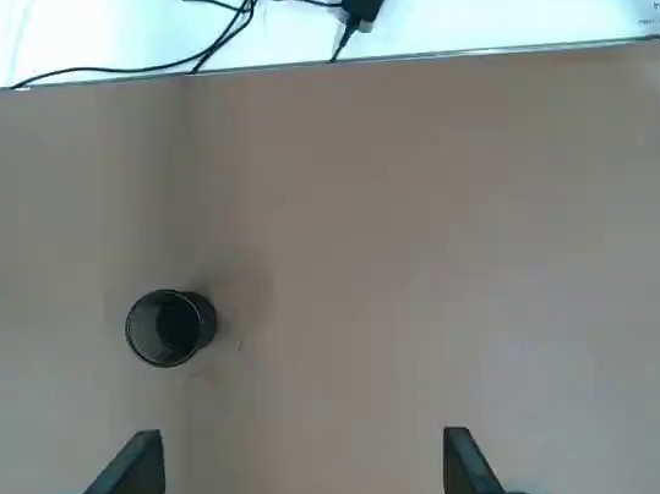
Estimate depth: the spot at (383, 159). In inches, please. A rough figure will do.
26
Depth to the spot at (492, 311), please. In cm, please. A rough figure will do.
64
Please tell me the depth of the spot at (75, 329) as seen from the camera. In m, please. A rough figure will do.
0.63
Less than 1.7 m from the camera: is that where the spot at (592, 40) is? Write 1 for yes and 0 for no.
1
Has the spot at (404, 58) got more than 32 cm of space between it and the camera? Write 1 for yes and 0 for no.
1
